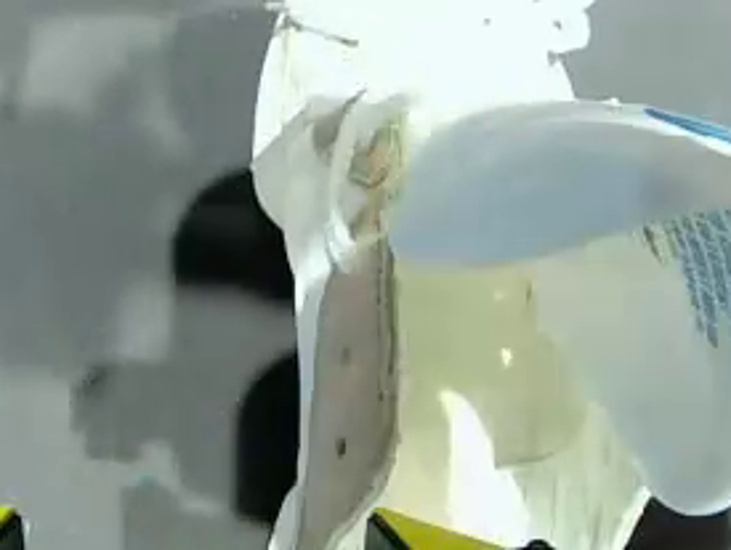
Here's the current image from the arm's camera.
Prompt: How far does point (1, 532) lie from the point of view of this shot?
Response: Close to 8.2 centimetres.

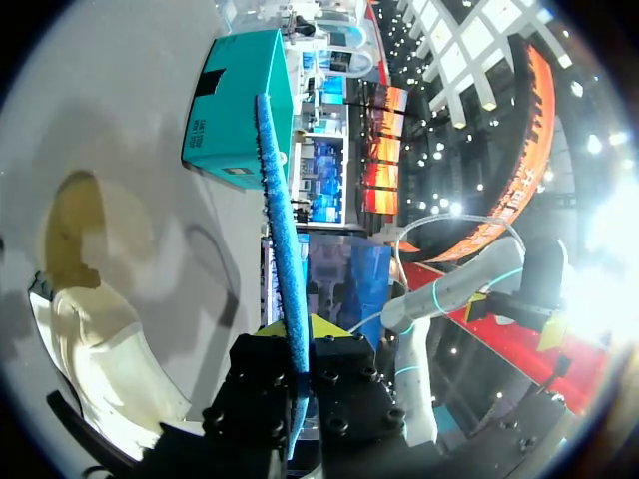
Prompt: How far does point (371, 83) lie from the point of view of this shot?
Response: Close to 603.7 centimetres.

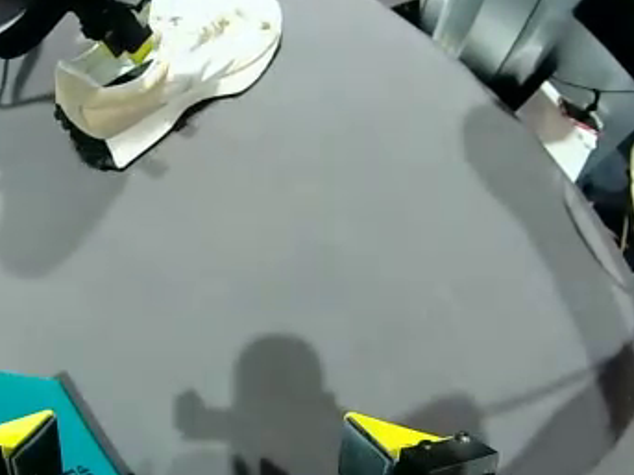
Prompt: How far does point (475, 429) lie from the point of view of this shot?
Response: Close to 31.5 centimetres.

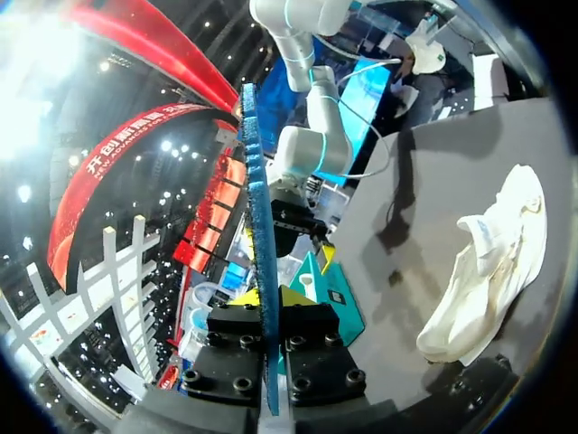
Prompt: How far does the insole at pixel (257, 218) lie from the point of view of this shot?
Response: Close to 7.5 centimetres.

